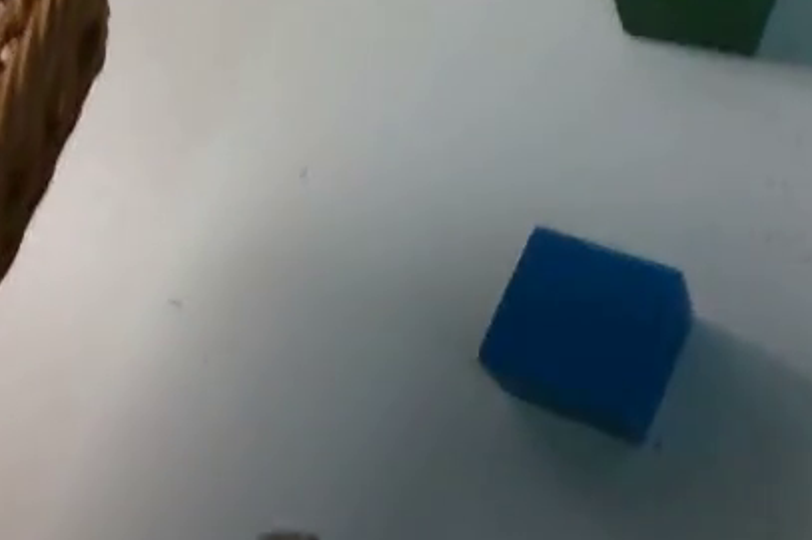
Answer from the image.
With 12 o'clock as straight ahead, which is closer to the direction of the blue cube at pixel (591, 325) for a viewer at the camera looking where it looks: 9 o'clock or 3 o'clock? 3 o'clock
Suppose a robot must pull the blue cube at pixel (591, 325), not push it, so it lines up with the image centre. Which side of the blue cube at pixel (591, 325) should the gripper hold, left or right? left
